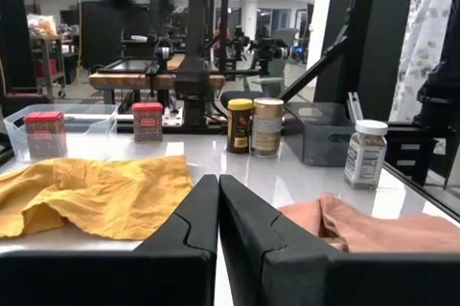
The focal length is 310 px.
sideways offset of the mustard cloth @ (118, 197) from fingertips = 11.9 centimetres to the left
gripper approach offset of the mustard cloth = 30.1 centimetres
